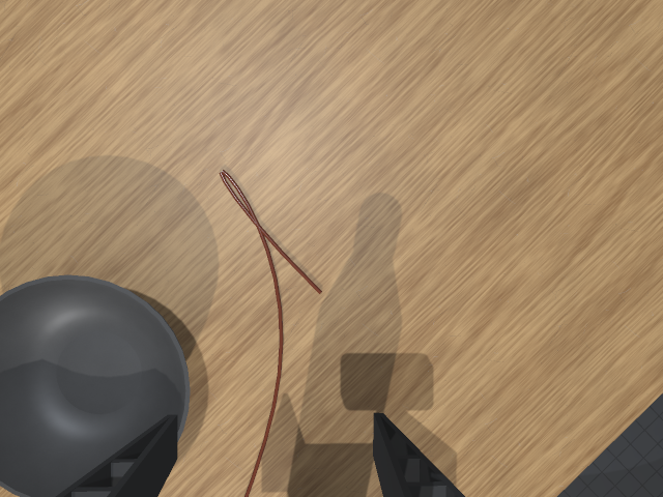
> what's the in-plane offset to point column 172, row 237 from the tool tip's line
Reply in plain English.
3.8 inches to the left and 2.1 inches up.
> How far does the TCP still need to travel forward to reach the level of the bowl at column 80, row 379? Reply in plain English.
8.9 inches.
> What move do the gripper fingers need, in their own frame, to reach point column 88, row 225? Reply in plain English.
6.3 inches to the left, 2.5 inches up and 9.1 inches forward to reach point column 88, row 225.
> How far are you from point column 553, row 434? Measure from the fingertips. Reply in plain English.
The gap is 12.9 inches.
